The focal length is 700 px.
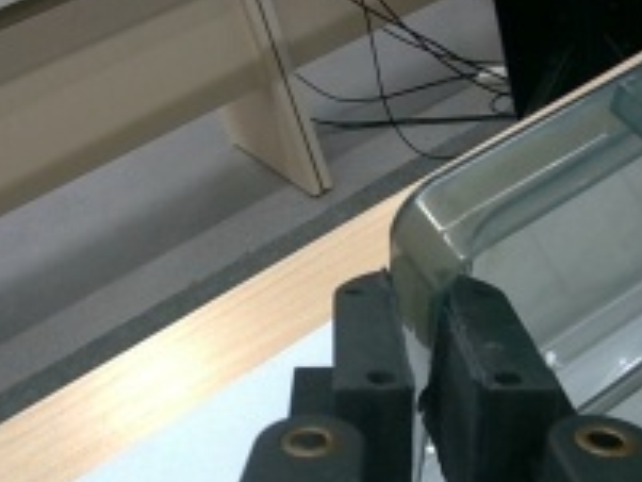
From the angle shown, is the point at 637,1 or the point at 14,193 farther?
the point at 14,193

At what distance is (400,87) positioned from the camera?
219.6 cm

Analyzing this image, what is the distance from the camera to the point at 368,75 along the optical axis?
7.607 ft

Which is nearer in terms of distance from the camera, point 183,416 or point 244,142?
point 183,416

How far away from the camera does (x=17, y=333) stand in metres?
1.689

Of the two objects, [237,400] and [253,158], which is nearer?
[237,400]

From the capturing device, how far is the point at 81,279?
1.819 m

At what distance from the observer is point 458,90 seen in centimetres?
206.1

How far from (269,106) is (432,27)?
36.39 inches

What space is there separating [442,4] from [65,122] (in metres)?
1.559

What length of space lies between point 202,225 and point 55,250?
18.06 inches

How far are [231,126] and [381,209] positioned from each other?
180.2 cm

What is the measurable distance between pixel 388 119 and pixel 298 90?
1.462ft

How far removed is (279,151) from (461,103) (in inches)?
21.46

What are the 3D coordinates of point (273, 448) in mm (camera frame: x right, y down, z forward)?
(-5, 21, 69)

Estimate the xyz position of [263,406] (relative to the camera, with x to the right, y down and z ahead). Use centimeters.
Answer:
(-2.4, 7.1, 29.4)

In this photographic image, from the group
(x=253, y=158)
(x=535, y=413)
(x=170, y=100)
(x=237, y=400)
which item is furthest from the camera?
(x=253, y=158)

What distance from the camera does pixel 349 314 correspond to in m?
0.097

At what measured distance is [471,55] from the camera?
2.145 m

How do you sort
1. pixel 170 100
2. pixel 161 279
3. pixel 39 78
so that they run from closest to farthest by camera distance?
1. pixel 39 78
2. pixel 170 100
3. pixel 161 279

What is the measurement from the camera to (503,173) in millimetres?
95

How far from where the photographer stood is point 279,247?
5.489 ft

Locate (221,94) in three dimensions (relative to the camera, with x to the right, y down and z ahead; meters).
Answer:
(-0.221, -0.330, 1.610)
